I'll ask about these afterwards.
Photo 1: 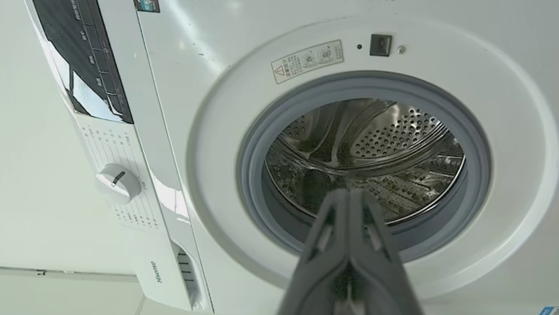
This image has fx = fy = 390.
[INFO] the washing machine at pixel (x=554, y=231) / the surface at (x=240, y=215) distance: 45.6 cm
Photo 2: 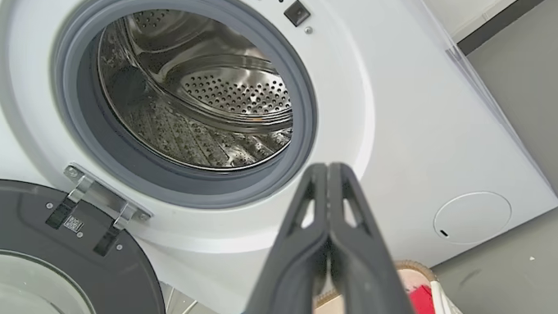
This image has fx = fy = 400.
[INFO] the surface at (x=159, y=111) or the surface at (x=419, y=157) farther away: the surface at (x=159, y=111)
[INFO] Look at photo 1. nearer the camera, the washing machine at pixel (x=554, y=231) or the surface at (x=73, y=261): the washing machine at pixel (x=554, y=231)
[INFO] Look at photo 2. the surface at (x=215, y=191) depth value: 65.3 cm
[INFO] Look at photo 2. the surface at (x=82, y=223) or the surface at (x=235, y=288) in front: the surface at (x=82, y=223)
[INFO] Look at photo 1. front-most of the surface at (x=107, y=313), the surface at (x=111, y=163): the surface at (x=111, y=163)
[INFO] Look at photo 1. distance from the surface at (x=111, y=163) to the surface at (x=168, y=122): 12.3 cm
